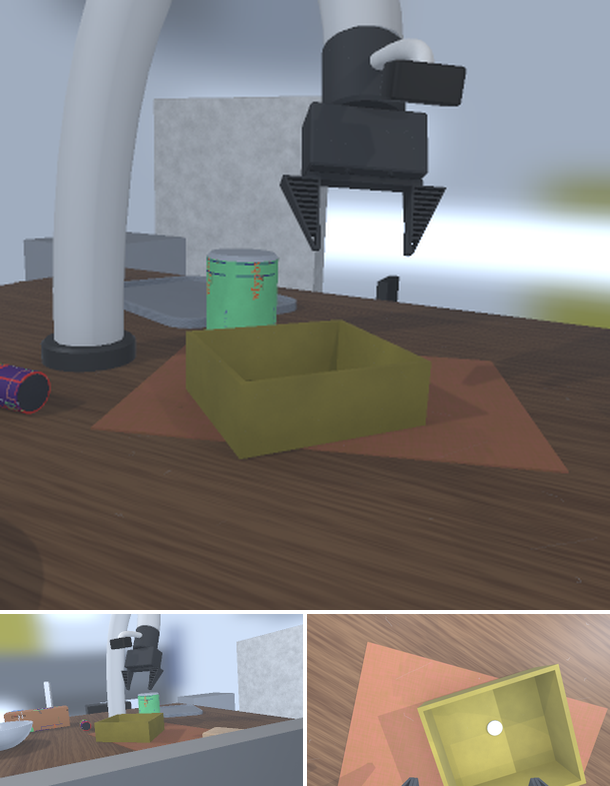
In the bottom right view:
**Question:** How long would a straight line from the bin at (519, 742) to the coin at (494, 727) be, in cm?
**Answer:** 4.3 centimetres.

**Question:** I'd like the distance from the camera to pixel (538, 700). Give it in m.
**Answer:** 0.236 metres.

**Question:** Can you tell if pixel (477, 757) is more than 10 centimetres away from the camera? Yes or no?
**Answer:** Yes.

